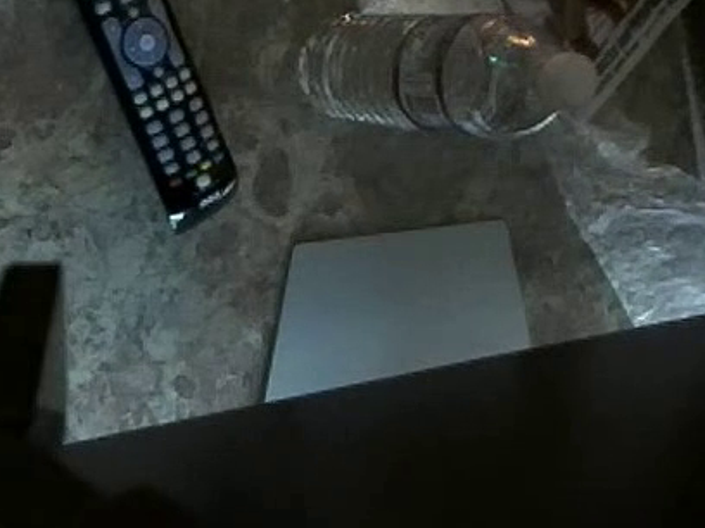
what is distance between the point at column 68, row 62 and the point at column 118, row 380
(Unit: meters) ~0.179 m
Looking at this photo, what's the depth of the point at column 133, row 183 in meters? Close to 0.688 m.
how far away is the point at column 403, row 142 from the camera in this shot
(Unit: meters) The camera is 0.788 m from the point at column 403, row 142.
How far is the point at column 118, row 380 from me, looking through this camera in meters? Its depth is about 0.703 m.
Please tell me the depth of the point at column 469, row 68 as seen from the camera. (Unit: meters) 0.631 m, roughly.
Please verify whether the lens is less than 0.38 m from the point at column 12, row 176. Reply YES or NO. NO
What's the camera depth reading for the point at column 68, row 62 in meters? About 0.655 m.
